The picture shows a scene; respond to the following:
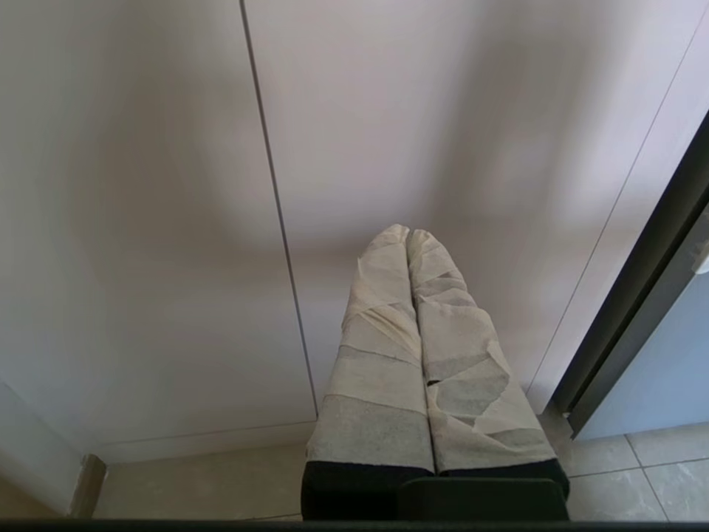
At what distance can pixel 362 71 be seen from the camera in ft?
1.592

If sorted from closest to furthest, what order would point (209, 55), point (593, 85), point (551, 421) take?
point (209, 55), point (593, 85), point (551, 421)

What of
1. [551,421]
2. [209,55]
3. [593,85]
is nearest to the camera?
[209,55]

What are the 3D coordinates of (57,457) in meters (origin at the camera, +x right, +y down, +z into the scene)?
(-0.552, 0.354, 0.899)

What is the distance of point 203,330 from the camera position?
752mm

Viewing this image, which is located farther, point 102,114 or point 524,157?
point 524,157

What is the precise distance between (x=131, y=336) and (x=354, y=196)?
41.0 centimetres

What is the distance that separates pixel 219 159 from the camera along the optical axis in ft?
1.761

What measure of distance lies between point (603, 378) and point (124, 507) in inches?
39.66

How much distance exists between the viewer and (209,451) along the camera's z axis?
42.12 inches

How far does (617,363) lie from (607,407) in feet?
0.475

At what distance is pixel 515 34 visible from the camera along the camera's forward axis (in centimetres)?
47.7

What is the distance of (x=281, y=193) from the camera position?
0.581 meters

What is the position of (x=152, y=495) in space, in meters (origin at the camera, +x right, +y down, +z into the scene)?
(-0.431, 0.487, 1.026)

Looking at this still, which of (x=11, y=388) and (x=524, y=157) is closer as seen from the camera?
(x=524, y=157)

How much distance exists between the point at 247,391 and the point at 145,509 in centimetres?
37.4

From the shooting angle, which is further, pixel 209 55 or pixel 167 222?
pixel 167 222

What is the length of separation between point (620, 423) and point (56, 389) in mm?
1098

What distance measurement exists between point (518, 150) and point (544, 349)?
49.6cm

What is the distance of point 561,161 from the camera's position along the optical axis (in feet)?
1.976

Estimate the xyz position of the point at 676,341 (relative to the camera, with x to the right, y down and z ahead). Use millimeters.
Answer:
(541, 127, 804)

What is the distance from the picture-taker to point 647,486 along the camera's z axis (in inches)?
40.97

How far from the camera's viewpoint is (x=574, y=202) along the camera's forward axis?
2.158 feet
